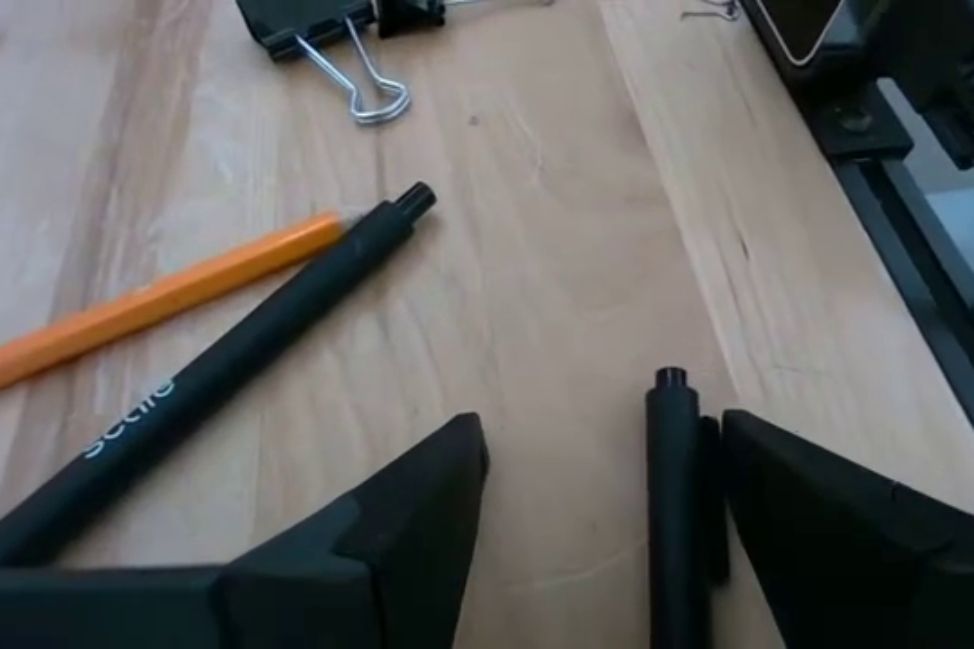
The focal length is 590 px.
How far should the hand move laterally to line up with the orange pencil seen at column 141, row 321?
Left 8.1 centimeters
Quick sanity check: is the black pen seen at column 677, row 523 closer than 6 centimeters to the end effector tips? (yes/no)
Yes
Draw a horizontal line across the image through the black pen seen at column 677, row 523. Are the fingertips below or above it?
Above
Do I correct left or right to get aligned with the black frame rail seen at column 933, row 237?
Right
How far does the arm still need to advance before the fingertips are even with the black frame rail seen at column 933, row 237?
~1.2 centimeters
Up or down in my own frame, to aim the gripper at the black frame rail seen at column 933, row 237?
Up
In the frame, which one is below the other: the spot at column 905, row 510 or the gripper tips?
The spot at column 905, row 510
